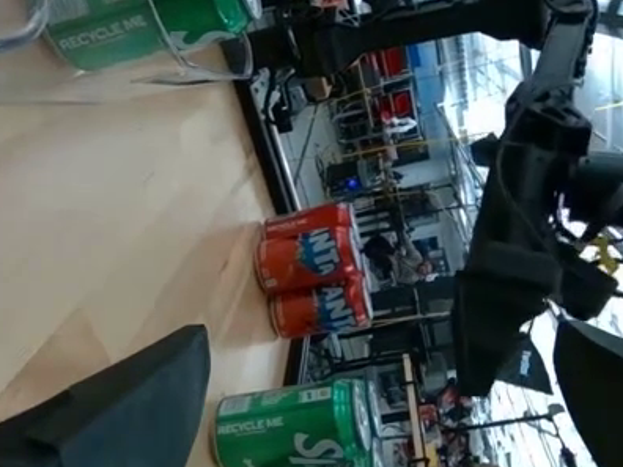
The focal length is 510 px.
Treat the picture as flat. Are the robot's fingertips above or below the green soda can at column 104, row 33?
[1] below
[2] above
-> [1]
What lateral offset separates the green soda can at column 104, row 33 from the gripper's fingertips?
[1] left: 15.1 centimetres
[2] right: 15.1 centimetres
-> [1]
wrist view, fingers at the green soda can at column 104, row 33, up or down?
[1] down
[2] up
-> [2]
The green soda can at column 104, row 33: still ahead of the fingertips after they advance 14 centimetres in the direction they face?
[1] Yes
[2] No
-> [1]
